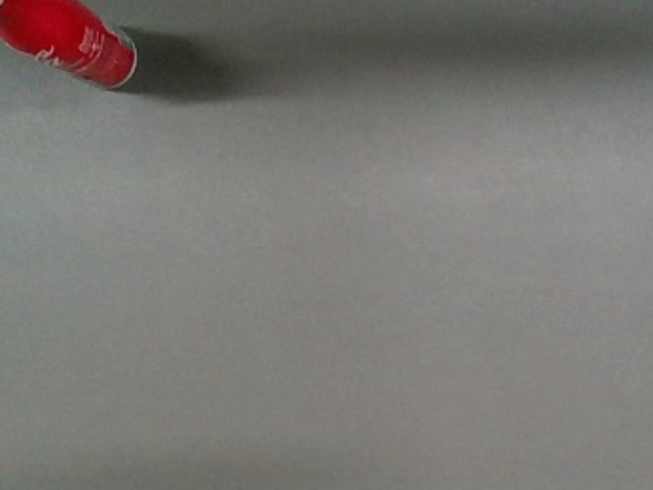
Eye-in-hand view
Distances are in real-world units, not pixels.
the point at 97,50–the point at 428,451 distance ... 37.9 centimetres
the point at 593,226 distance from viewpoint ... 58.0 centimetres
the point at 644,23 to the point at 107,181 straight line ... 43.1 centimetres
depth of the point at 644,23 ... 56.6 centimetres
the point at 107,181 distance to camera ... 61.8 centimetres
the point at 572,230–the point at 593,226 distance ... 1.7 centimetres
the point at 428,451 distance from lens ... 60.6 centimetres
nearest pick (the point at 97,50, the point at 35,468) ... the point at 97,50
